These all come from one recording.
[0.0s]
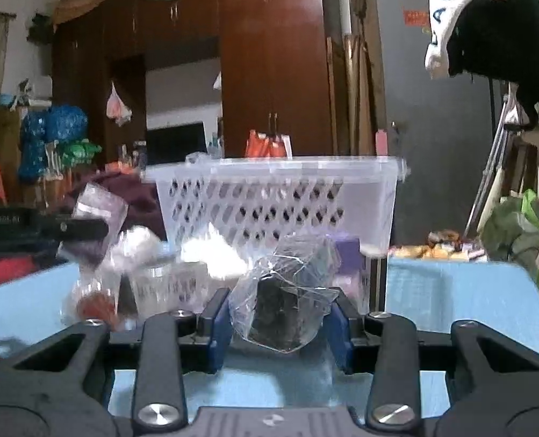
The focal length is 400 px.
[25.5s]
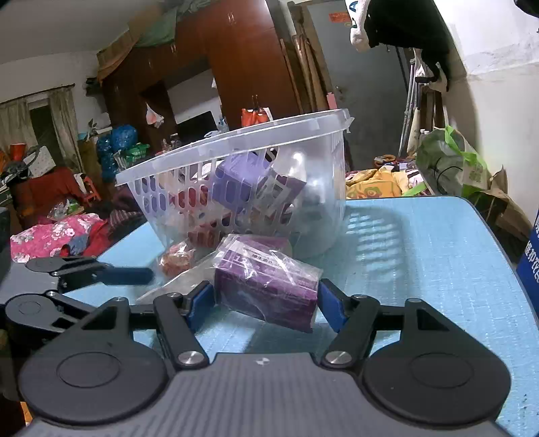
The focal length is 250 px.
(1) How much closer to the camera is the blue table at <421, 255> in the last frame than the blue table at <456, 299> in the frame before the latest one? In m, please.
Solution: 0.15
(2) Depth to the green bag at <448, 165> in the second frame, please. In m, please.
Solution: 0.72
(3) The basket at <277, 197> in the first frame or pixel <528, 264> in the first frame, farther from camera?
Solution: pixel <528, 264> in the first frame
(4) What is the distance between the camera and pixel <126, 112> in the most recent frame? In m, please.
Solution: 2.88
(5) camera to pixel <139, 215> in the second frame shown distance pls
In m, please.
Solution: 1.00
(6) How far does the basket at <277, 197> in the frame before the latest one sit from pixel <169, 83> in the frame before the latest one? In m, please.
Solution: 3.45
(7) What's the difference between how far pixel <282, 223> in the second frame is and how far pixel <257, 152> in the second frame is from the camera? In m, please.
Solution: 0.03
